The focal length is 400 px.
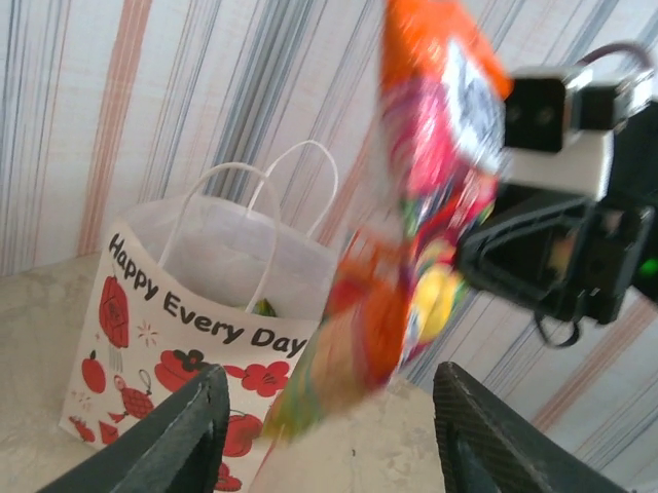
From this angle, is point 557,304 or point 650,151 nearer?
point 557,304

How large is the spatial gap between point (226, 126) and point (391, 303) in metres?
0.772

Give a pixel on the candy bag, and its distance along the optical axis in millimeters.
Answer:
(437, 195), 114 millimeters

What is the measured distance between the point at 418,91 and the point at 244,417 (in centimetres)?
31.4

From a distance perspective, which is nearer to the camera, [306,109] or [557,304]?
[557,304]

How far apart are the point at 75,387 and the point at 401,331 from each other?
0.398 metres

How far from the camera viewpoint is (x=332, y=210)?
80.4cm

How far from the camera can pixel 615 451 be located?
0.687m

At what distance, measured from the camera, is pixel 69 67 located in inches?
19.18

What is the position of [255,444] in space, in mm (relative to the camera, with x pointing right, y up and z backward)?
(-61, -177, -351)

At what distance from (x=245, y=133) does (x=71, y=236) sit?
0.379 m

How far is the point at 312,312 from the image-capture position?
441 millimetres

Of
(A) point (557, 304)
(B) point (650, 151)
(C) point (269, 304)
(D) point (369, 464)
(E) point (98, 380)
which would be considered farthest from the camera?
(D) point (369, 464)

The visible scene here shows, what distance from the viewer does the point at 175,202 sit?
0.393 meters

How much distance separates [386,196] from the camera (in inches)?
4.23

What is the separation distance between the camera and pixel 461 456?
8.1cm

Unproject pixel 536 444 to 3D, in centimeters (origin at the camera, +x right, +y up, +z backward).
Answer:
(3.1, -3.0, -5.9)

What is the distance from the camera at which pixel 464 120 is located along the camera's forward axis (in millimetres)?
126
